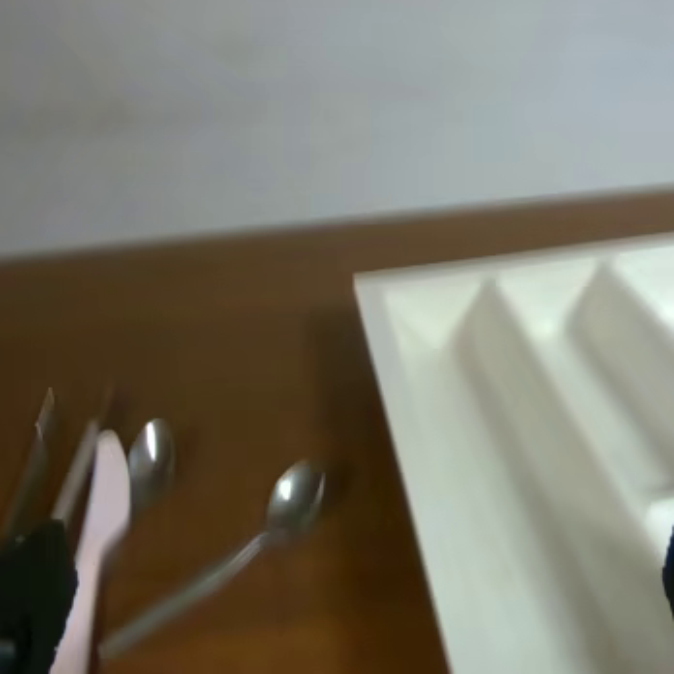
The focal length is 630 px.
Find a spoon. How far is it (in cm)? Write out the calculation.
Pixel: (150, 459)
Edge pixels: (152, 421), (152, 502)
Size in the image = 502 − 421 = 81 px
True size ≈ 4.6 cm
Depth = focal length × true size ÷ size in the image = 630 × 4.6 ÷ 81 = 35.8 cm
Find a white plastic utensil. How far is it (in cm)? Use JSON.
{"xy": [107, 520], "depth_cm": 33.5}
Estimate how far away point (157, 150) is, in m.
0.579
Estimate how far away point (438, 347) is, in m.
0.445
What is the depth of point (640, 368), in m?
0.398
